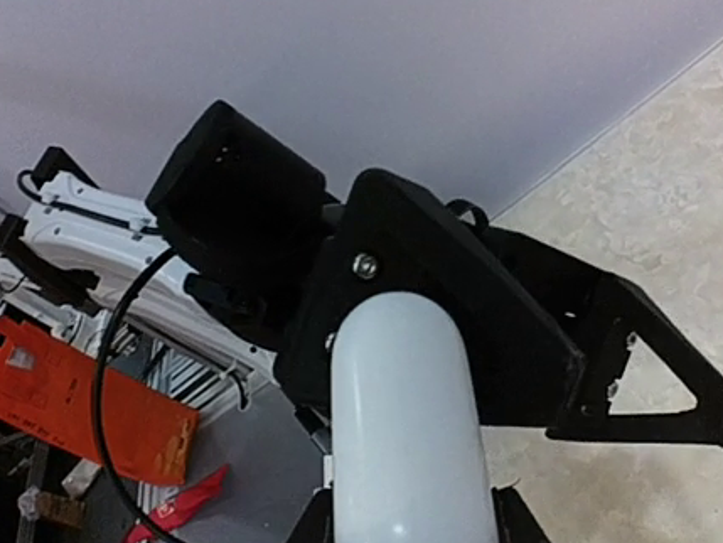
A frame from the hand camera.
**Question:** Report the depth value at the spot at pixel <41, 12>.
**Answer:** About 46.2 cm from the camera.

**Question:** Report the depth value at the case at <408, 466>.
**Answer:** About 7.6 cm from the camera.

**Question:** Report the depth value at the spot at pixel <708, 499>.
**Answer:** About 33.4 cm from the camera.

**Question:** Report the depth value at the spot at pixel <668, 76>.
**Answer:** About 59.1 cm from the camera.

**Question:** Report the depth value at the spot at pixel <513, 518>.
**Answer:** About 8.3 cm from the camera.

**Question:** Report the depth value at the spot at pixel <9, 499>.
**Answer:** About 313.3 cm from the camera.

